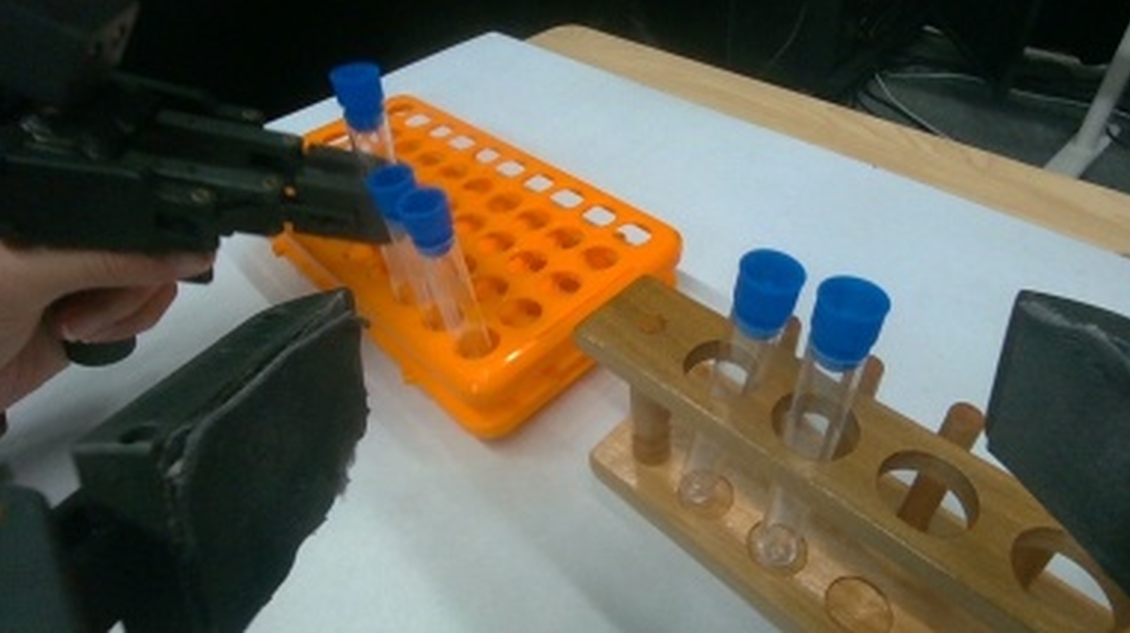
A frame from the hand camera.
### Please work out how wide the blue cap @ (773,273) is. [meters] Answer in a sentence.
The real width of the blue cap @ (773,273) is roughly 0.014 m.

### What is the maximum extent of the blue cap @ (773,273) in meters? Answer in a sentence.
At full length, the blue cap @ (773,273) measures close to 0.022 m.

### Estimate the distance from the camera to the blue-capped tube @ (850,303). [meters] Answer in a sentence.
From where the picture was taken, the blue-capped tube @ (850,303) is about 0.147 m away.

